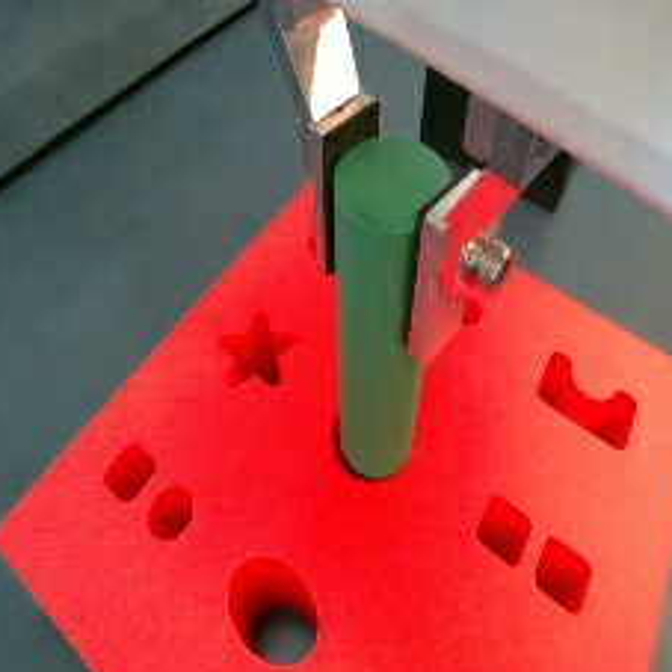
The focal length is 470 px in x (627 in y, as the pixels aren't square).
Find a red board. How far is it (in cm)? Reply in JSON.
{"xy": [501, 593], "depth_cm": 17.4}
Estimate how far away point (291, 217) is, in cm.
26.9
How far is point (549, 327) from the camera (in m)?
0.23
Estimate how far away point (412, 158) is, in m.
0.13
